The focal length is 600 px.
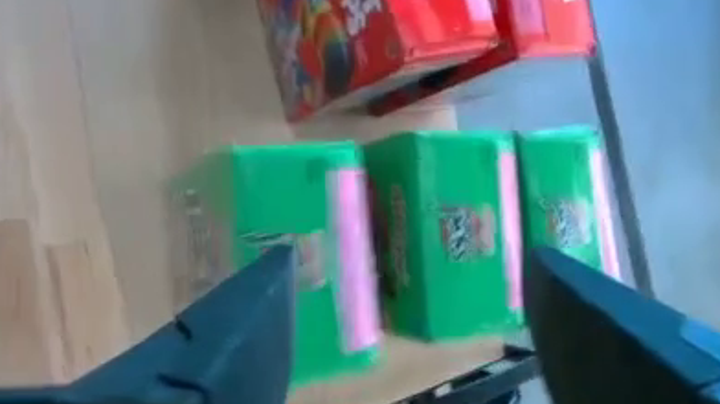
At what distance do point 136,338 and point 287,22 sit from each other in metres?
0.158

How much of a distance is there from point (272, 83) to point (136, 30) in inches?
2.73

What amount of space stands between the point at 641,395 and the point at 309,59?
21.7 centimetres

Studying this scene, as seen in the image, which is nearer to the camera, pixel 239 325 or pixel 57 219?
pixel 239 325

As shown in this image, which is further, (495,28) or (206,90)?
(206,90)

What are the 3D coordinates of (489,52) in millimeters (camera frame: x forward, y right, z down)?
(237, 52, -61)

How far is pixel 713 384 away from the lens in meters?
0.060

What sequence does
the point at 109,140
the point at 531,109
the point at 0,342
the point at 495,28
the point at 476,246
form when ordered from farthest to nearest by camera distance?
the point at 531,109 > the point at 0,342 > the point at 109,140 > the point at 495,28 > the point at 476,246

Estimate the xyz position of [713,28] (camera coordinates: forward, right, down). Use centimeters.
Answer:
(224.4, 137.2, -67.3)

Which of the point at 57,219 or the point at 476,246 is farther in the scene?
the point at 57,219

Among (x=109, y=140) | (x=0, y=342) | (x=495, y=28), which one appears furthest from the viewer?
(x=0, y=342)

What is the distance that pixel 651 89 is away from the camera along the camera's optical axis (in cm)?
204.1

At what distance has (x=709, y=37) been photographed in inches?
87.66

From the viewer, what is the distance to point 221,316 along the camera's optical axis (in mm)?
76

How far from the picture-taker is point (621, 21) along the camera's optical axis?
2.007 meters

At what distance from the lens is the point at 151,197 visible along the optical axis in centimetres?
27.5

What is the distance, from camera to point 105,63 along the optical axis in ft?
0.884

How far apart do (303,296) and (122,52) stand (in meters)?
0.165

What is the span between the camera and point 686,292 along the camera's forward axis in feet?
6.664

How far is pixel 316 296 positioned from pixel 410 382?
0.556ft

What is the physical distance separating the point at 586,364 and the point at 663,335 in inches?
0.58

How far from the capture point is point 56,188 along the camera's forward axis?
0.389m

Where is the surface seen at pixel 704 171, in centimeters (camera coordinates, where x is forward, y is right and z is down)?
(213.7, 125.3, -11.1)
